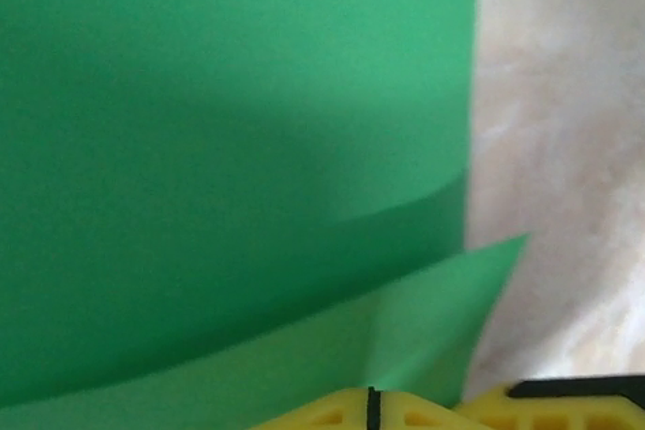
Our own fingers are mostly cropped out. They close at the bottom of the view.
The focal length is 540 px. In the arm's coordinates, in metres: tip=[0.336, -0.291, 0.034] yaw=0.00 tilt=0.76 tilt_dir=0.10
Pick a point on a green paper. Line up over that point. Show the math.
Green paper: at (207, 93)
Spot straight below the gripper: (345, 395)
Gap right in the picture ≈ -0.017 m
Gap up in the picture ≈ 0.056 m
Picture right, in the arm's axes = (cos(yaw), sin(yaw)) = (cos(0.00), sin(0.00)) = (1.000, 0.000)
Picture up, in the arm's axes = (-sin(yaw), cos(yaw)) = (0.000, 1.000)
Move = gap right * picture right + gap up * picture up = -0.017 * (1.000, 0.000) + 0.056 * (0.000, 1.000) = (-0.017, 0.056) m
New position = tip + move = (0.336, -0.291) + (-0.017, 0.056) = (0.319, -0.235) m
Distance to move = sqrt((-0.017)^2 + 0.056^2) = 0.059 m
Lined up already (within 0.02 m)? 0.059 >= 0.02, so no
